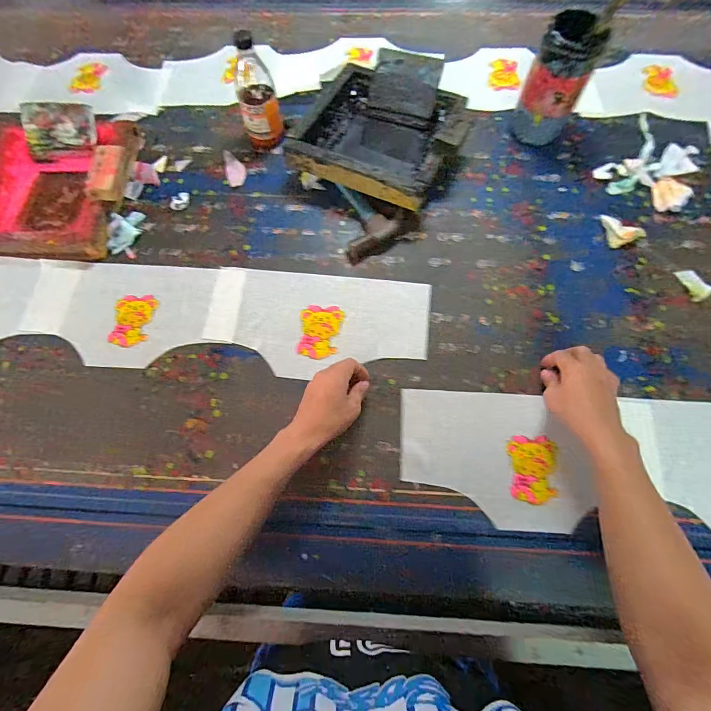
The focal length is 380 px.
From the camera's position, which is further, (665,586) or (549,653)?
(549,653)

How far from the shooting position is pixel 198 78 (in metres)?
0.798

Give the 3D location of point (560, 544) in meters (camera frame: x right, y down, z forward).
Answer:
(0.262, 0.242, 0.489)

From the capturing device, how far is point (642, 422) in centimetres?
53.1

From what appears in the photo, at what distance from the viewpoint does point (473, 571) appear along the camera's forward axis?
1.646 ft

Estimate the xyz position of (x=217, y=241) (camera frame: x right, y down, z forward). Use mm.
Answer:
(-237, -196, 657)

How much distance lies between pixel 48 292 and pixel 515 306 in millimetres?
755

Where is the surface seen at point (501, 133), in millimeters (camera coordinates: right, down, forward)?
(268, -408, 701)

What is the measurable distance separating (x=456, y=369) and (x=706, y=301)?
40.1cm

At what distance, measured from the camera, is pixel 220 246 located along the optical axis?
655 millimetres

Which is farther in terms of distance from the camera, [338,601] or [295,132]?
[295,132]

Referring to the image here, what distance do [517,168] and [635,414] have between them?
0.456 m

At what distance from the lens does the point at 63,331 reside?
0.600 meters

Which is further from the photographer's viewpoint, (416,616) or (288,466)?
(416,616)

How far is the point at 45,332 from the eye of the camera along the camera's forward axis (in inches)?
23.44

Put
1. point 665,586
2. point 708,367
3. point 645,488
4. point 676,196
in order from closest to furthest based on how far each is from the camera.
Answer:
point 665,586, point 645,488, point 708,367, point 676,196

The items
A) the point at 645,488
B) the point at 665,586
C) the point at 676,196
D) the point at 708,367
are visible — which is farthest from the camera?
the point at 676,196

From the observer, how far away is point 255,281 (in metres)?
0.619

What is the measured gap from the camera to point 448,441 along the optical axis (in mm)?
530

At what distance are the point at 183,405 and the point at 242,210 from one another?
35.2 centimetres

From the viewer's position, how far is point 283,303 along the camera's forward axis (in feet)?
2.003

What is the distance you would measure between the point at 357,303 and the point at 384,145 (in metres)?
0.315

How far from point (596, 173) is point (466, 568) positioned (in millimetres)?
684
